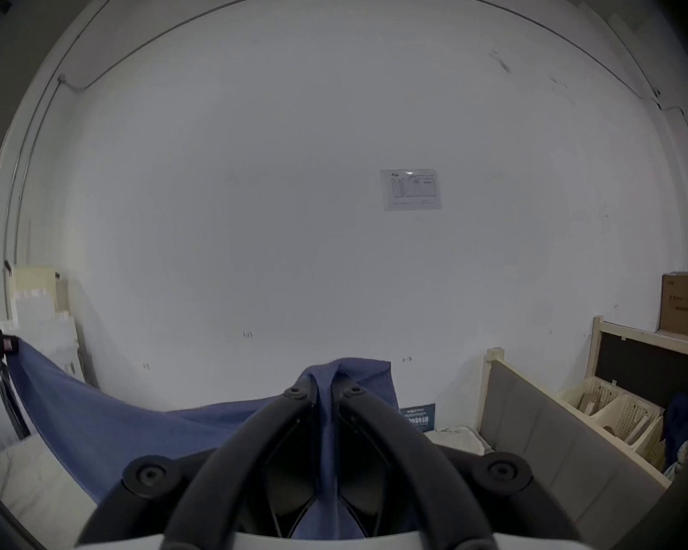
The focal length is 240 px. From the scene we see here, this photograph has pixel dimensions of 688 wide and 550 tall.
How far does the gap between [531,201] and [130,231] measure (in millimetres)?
1904

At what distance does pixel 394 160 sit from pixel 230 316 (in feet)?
2.880

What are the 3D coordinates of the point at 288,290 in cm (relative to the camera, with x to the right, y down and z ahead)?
(-20.3, 5.6, 86.3)

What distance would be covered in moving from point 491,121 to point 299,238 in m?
1.010

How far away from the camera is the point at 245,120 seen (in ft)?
2.789

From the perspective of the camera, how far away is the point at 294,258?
860mm

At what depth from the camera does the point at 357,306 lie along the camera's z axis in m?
0.857

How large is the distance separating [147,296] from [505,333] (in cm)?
160.4

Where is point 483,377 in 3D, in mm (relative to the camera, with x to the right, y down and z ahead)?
(564, 407, 807)

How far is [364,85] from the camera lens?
82.8cm

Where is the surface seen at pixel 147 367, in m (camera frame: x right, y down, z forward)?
(-0.988, 0.477, 0.888)

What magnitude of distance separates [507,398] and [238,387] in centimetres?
101.3

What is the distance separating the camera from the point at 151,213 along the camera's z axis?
870 millimetres

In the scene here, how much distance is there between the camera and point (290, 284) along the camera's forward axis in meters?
0.862

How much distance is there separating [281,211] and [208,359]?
2.268 ft

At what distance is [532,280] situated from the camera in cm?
83.0

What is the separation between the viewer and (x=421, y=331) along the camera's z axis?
851 millimetres

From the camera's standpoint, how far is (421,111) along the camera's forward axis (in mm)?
825
